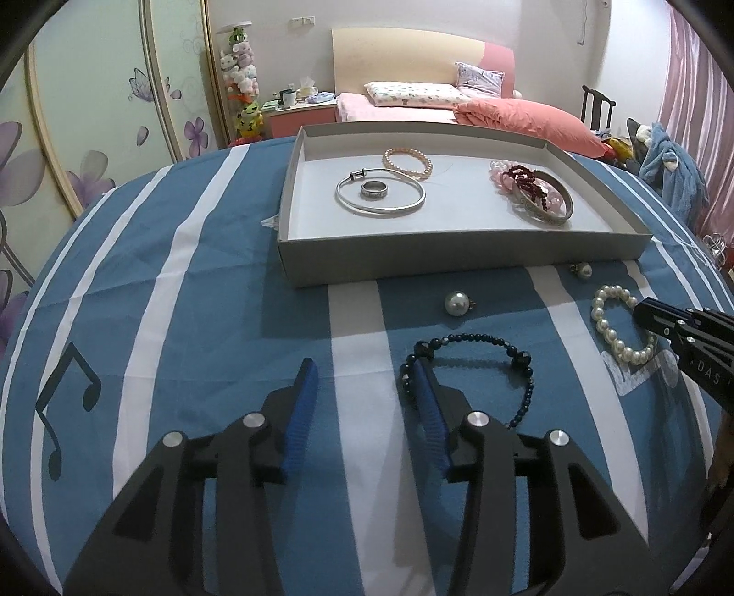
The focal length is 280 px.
Q: Is it the case that the surface at column 473, row 80 is closer to the camera than the surface at column 169, row 411?
A: No
Q: Relative to the surface at column 436, row 398, how far back does the surface at column 403, row 420 sit?
A: 2.7 cm behind.
Q: what depth is the surface at column 501, row 366 at
A: Looks like 12.6 cm.
Q: I'd like the distance from the camera to the surface at column 348, row 296.
A: Looks like 15.3 cm.
Q: Looking at this photo, what's the depth of the surface at column 286, row 261?
A: About 13.9 cm.
Q: How far from the surface at column 286, row 261 is the surface at column 348, row 296?
A: Roughly 3.9 cm.
